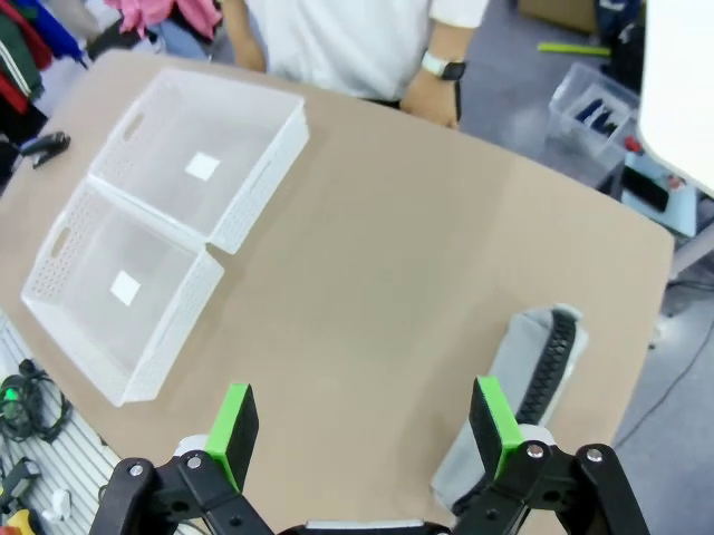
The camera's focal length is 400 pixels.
> Checking: how far is the surface at 463,320 from the surface at 694,247? (Unit: cm) Roughly is fine. Answer in JSON.
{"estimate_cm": 67}
> Out of the surface at 566,509 and the surface at 531,371, which one is the farther away? Answer in JSON.
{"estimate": "surface at 531,371"}
> In this picture, how far from the camera is the surface at 694,247? (Unit: cm) Roughly is fine. Answer in JSON.
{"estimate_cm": 66}
> Out of the surface at 463,320 and the surface at 584,174, which one is the farther away? Answer in JSON.
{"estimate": "surface at 584,174"}
